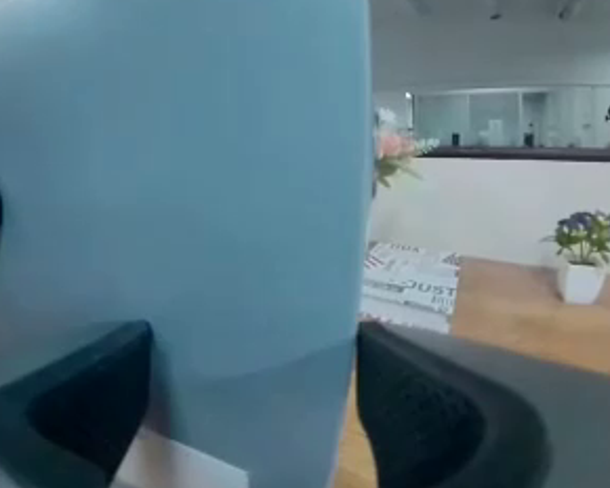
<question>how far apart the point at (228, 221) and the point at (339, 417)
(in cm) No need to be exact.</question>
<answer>I'd say 7 centimetres.</answer>
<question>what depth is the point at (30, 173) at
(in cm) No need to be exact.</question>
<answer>Roughly 9 centimetres.</answer>
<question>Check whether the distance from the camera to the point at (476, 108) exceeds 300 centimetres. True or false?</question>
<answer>True</answer>
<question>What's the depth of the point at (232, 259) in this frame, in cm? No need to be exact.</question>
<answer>About 9 centimetres.</answer>
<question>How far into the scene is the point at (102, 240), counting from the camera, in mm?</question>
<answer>About 95 millimetres from the camera.</answer>
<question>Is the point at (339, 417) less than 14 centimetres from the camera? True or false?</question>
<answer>True</answer>
